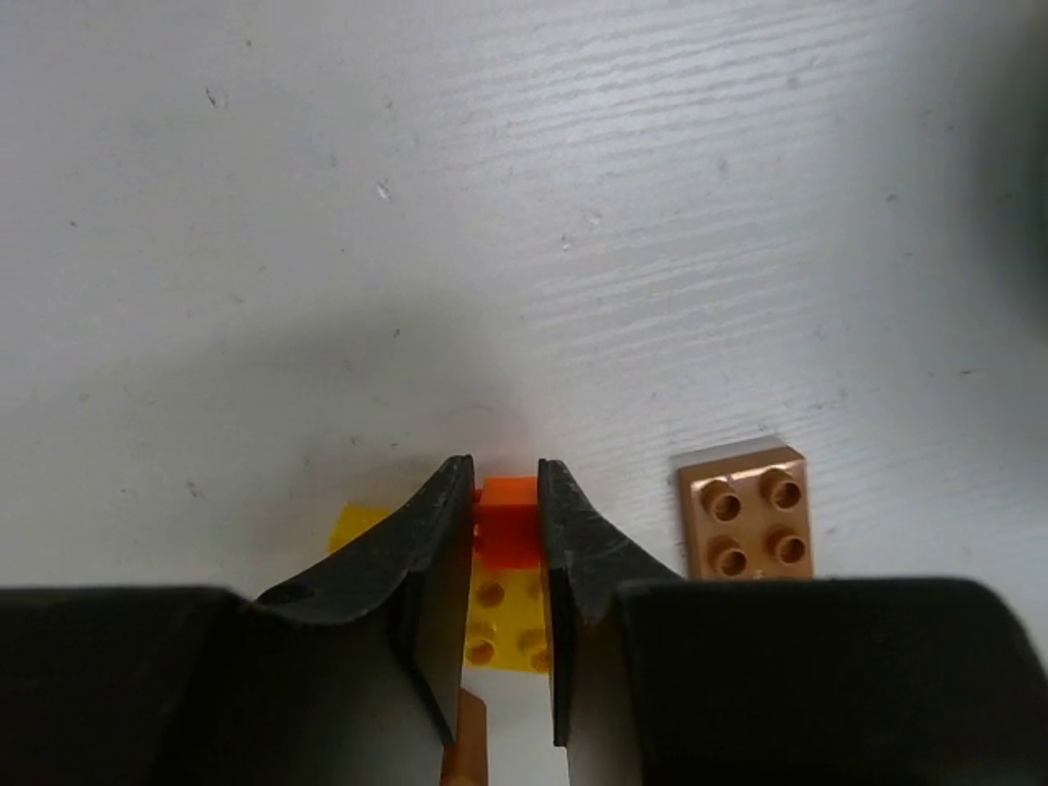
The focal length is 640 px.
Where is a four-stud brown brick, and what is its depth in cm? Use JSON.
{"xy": [745, 513], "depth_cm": 16.8}
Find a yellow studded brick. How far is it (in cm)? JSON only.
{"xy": [508, 614], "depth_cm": 15.9}
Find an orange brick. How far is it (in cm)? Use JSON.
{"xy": [508, 498], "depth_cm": 14.5}
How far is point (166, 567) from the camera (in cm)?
16.9
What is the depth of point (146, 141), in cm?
14.4
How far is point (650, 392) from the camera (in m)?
0.168
